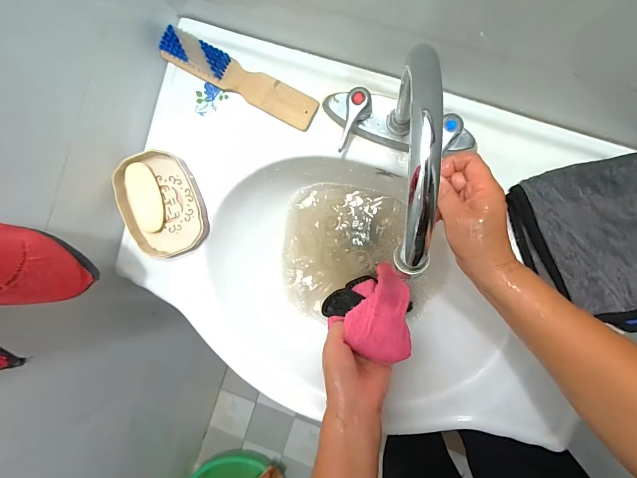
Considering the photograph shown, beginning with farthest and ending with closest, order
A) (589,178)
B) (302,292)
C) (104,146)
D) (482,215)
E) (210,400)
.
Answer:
1. (210,400)
2. (302,292)
3. (104,146)
4. (589,178)
5. (482,215)

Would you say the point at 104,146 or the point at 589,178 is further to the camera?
the point at 104,146

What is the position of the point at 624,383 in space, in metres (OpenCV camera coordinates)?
(0.235, 0.111, 0.266)

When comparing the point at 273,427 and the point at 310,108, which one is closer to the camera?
the point at 310,108

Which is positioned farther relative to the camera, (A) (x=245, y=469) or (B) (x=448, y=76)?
(A) (x=245, y=469)

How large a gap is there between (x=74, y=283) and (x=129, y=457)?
87.6 cm

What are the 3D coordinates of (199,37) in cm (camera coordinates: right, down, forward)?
(-14.7, -24.7, 42.5)

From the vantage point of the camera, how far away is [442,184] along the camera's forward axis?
350 mm

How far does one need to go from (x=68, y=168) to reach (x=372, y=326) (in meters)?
0.378

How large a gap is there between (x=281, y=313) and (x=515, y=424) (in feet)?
1.065

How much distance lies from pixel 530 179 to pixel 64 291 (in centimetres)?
47.8

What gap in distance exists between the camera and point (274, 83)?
0.421 metres

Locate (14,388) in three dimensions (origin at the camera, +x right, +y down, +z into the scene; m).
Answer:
(-0.402, 0.197, 0.458)

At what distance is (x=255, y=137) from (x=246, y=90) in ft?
0.186

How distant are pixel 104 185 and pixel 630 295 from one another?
609mm

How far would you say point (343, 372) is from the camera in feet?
1.219

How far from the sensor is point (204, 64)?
0.421 m

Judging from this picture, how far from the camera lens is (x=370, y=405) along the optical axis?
357mm

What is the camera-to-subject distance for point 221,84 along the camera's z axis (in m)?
0.434

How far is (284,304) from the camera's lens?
0.517 m

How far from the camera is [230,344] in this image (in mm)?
474

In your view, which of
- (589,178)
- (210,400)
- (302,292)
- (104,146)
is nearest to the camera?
(589,178)

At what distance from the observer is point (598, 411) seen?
11.12 inches
